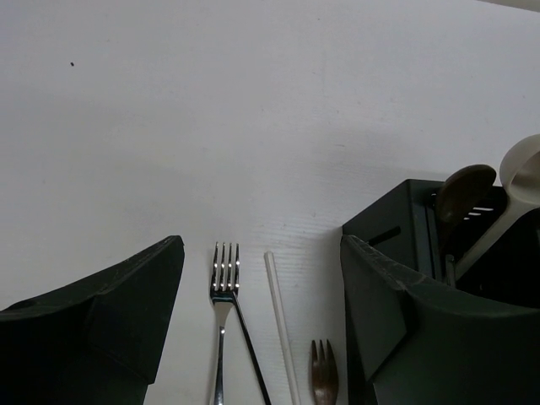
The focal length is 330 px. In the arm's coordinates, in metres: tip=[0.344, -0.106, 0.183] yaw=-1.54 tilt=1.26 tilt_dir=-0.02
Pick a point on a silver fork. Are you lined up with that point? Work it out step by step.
Silver fork: pixel (224, 290)
Going straight down, the gripper lands at: (238, 288)
Error right in the picture ≈ -0.013 m
Error up in the picture ≈ -0.003 m
Picture right, in the arm's axes = (cos(yaw), sin(yaw)) = (cos(-1.54), sin(-1.54)) = (0.031, -1.000)
Picture up, in the arm's axes = (-sin(yaw), cos(yaw)) = (1.000, 0.031)
Move = error right · picture right + error up · picture up = -0.013 · (0.031, -1.000) + (-0.003) · (1.000, 0.031) = (-0.003, 0.013) m
Goal = tip + move = (0.344, -0.106) + (-0.003, 0.013) = (0.341, -0.093) m
Distance to move = √((-0.003)² + 0.013²) = 0.013 m
Lined up (within 0.02 m)? 0.013 < 0.02, so yes
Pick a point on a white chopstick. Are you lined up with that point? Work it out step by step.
White chopstick: pixel (268, 256)
Going straight down, the gripper lands at: (238, 288)
Error right in the picture ≈ 0.028 m
Error up in the picture ≈ 0.030 m
Picture right, in the arm's axes = (cos(yaw), sin(yaw)) = (cos(-1.54), sin(-1.54)) = (0.031, -1.000)
Picture up, in the arm's axes = (-sin(yaw), cos(yaw)) = (1.000, 0.031)
Move = error right · picture right + error up · picture up = 0.028 · (0.031, -1.000) + 0.030 · (1.000, 0.031) = (0.031, -0.027) m
Goal = tip + move = (0.344, -0.106) + (0.031, -0.027) = (0.375, -0.133) m
Distance to move = √(0.031² + (-0.027)²) = 0.041 m
Lined up (within 0.02 m)? 0.041 ≥ 0.02, so no
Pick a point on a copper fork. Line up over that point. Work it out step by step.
Copper fork: pixel (325, 380)
Going straight down, the gripper lands at: (238, 288)
Error right in the picture ≈ 0.079 m
Error up in the picture ≈ -0.078 m
Picture right, in the arm's axes = (cos(yaw), sin(yaw)) = (cos(-1.54), sin(-1.54)) = (0.031, -1.000)
Picture up, in the arm's axes = (-sin(yaw), cos(yaw)) = (1.000, 0.031)
Move = error right · picture right + error up · picture up = 0.079 · (0.031, -1.000) + (-0.078) · (1.000, 0.031) = (-0.076, -0.081) m
Goal = tip + move = (0.344, -0.106) + (-0.076, -0.081) = (0.268, -0.187) m
Distance to move = √((-0.076)² + (-0.081)²) = 0.111 m
Lined up already (within 0.02 m)? 0.111 ≥ 0.02, so no
